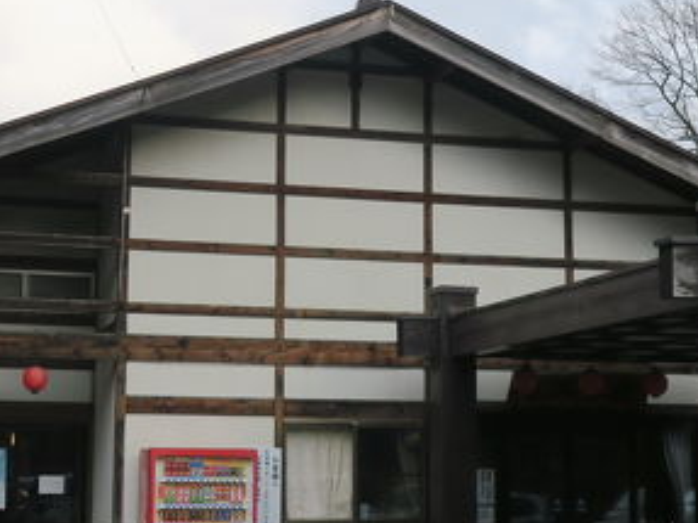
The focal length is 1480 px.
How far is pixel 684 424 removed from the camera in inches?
787

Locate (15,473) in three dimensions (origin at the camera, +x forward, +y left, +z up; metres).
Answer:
(18.74, 4.23, -2.68)

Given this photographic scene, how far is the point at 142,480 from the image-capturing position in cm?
1737

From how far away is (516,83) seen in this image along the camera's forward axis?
18158 mm

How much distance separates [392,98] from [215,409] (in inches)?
183

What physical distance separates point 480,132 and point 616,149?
69.6 inches

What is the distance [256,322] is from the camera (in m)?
18.2

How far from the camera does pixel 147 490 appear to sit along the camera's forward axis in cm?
1707

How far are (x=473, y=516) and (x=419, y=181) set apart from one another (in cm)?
439

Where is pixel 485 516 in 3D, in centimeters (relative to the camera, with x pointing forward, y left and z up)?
(1906, -174, -327)

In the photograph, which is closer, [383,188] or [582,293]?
[582,293]

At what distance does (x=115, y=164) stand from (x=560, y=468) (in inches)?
275

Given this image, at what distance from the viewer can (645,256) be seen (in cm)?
1981

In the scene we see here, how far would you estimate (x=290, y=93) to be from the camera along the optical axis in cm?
1876

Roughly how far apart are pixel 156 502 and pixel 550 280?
5979 millimetres

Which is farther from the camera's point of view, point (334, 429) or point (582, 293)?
point (334, 429)

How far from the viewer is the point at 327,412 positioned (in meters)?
18.3

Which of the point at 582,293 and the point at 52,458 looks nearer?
the point at 582,293

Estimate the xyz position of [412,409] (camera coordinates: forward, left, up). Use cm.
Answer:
(1861, -79, -186)

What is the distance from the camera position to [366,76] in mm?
19071

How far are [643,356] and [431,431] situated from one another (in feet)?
9.05
